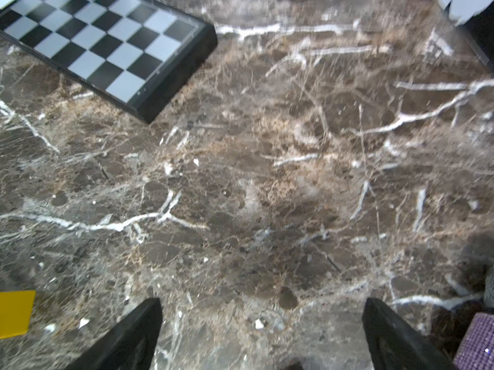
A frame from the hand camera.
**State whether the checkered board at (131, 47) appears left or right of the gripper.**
Left.

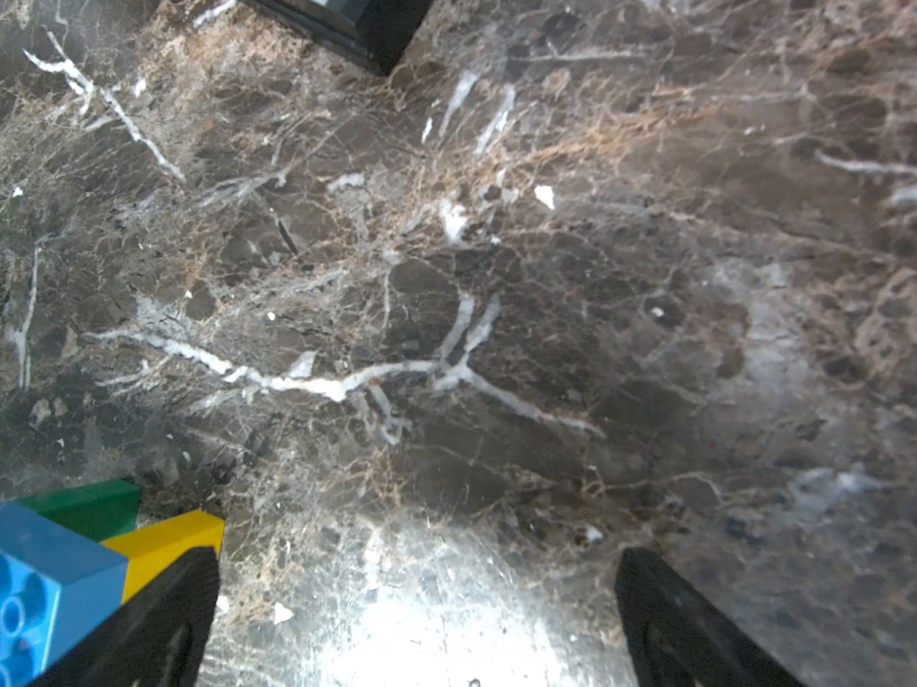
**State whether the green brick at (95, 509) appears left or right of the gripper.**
Left.

